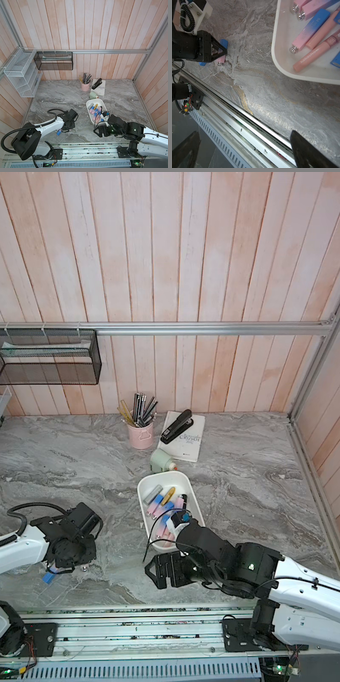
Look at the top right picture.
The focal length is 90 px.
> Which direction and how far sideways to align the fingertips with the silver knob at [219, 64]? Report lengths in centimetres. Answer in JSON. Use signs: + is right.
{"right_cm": -10}
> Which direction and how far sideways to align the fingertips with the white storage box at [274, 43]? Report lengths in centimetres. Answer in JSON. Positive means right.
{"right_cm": 5}
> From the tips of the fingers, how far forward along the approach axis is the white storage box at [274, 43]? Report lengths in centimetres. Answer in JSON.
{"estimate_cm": 12}
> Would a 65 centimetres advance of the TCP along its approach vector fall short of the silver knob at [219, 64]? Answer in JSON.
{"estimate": false}
